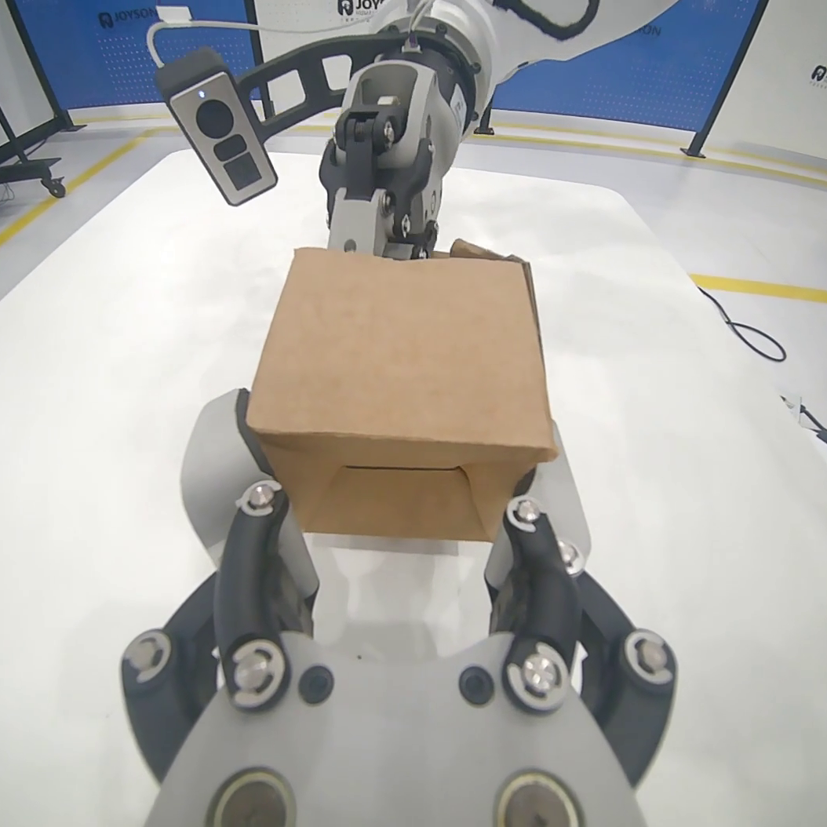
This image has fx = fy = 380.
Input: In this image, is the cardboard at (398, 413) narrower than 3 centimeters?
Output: no
